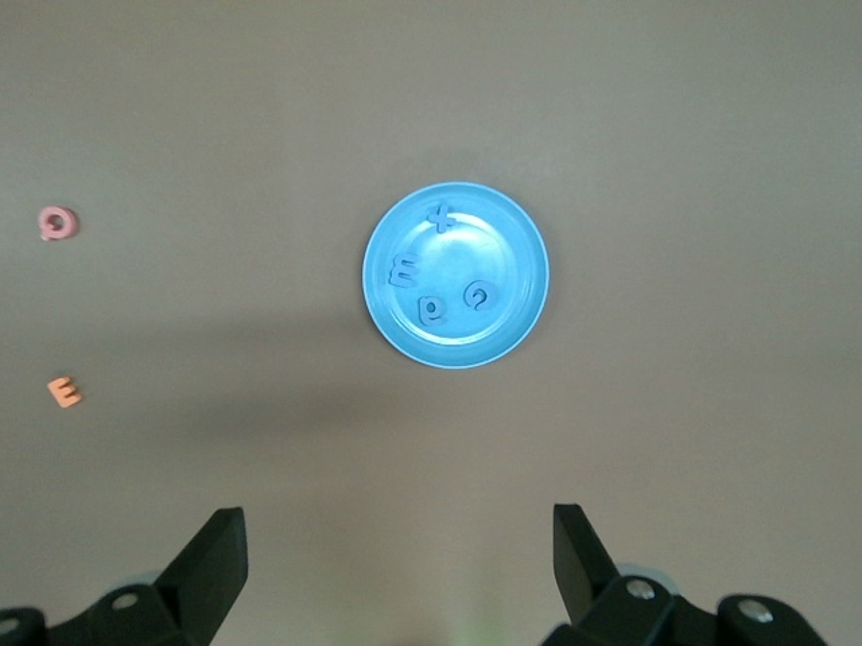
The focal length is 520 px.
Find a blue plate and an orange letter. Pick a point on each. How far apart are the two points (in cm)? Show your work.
Blue plate: at (505, 257), depth ~ 56.6 cm
Orange letter: at (62, 390), depth ~ 56.9 cm
Gap in the image plane ~ 50.8 cm
Depth gap = 56.9 - 56.6 = 0.3 cm
Straight-line distance = sqrt(gap in the image plane**2 + depth gap**2) = sqrt(50.8**2 + 0.3**2) = 50.8 cm
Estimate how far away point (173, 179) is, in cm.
54.2
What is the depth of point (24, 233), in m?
0.545
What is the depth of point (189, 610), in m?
0.115
